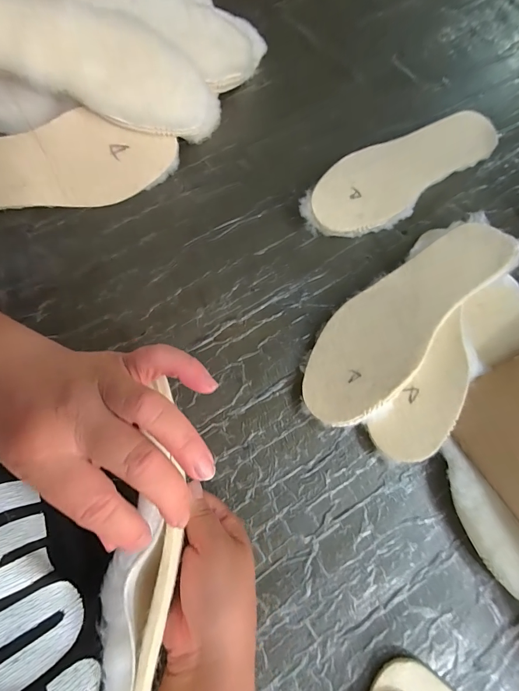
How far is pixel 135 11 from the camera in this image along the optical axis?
346mm

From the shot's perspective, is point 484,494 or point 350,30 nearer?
point 484,494

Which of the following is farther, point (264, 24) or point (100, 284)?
point (264, 24)

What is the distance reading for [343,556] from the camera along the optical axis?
11.75 inches

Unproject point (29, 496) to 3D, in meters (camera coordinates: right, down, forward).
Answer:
(-0.134, 0.088, 0.201)

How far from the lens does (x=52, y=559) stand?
7.87 inches

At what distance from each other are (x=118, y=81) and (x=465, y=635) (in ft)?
1.889

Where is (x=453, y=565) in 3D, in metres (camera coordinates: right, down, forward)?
(0.169, 0.192, 0.301)

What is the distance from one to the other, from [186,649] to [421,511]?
0.220m

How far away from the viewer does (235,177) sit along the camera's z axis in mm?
404

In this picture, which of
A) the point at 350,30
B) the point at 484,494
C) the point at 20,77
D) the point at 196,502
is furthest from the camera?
the point at 350,30

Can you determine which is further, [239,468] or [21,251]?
[21,251]

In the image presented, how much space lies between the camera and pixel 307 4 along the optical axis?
0.485 m

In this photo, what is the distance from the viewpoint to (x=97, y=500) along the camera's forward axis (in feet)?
0.523

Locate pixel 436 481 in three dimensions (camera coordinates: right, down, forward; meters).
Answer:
(0.164, 0.126, 0.321)

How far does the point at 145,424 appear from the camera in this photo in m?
0.155

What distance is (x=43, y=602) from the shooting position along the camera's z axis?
0.591 ft

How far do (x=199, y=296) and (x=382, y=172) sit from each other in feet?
0.821

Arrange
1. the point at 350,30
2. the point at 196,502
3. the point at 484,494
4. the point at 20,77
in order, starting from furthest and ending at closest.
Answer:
1. the point at 350,30
2. the point at 20,77
3. the point at 484,494
4. the point at 196,502

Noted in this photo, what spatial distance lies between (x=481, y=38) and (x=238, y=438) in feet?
2.094

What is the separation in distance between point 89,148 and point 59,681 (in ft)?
1.362

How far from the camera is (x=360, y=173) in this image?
391 millimetres

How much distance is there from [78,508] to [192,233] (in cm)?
29.9
